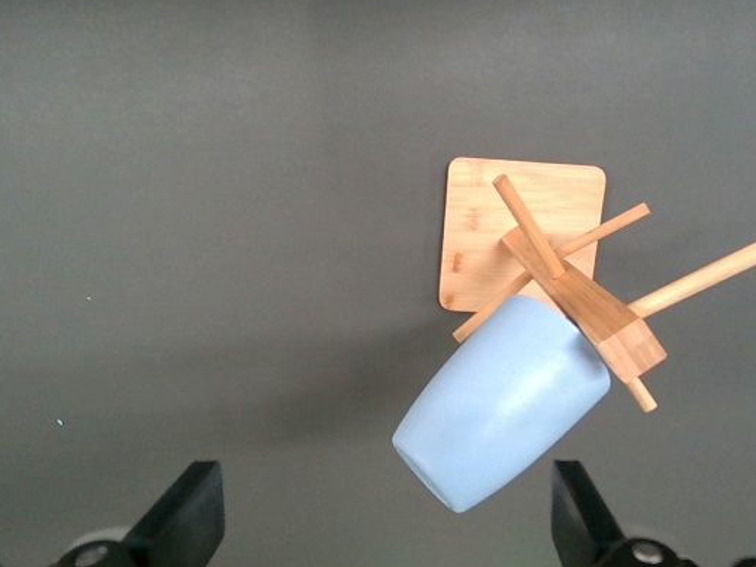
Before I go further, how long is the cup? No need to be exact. About 0.11 m.
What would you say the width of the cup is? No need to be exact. About 0.07 m.
